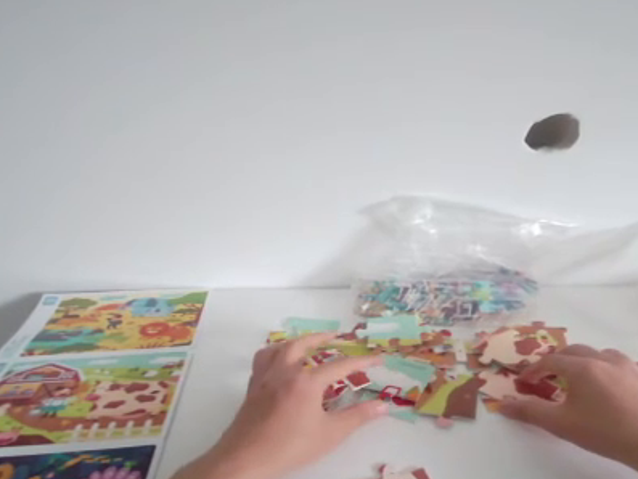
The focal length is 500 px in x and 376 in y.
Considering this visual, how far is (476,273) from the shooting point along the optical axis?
1.639 feet

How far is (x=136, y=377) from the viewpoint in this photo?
0.43 m

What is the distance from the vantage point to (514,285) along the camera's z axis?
468 mm

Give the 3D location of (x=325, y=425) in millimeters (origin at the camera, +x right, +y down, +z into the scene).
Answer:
(4, 164, 317)

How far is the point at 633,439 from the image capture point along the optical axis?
0.825 feet

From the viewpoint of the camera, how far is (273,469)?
286 millimetres

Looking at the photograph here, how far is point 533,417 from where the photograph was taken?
319 mm

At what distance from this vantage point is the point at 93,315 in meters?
0.52

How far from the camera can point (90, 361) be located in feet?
1.48

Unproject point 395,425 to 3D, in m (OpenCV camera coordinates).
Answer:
(0.056, 0.180, 0.343)

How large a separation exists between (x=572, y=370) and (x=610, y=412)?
0.04 m

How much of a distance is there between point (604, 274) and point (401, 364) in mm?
251

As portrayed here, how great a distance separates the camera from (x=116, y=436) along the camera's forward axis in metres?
0.36

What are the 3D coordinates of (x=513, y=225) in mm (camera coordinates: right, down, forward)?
(188, -17, 471)
